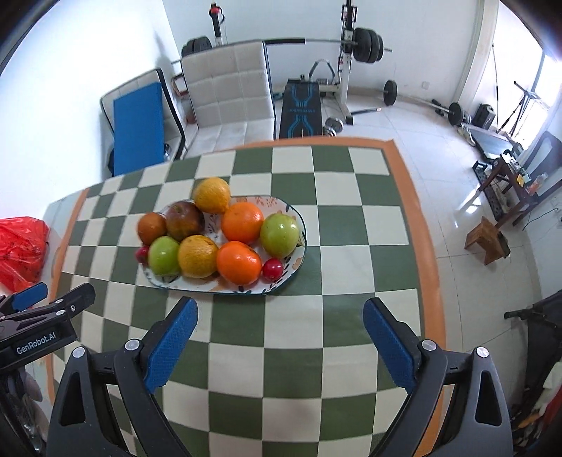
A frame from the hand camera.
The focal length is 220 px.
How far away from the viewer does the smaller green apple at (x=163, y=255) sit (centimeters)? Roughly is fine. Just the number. 28
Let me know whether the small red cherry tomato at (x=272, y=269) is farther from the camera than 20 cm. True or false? True
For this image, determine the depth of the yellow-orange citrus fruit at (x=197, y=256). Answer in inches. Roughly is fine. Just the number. 11
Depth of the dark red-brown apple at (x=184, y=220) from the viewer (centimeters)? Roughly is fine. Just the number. 30
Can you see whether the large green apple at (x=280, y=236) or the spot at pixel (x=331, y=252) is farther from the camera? spot at pixel (x=331, y=252)
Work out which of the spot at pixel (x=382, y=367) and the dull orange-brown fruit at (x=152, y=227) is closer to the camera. spot at pixel (x=382, y=367)
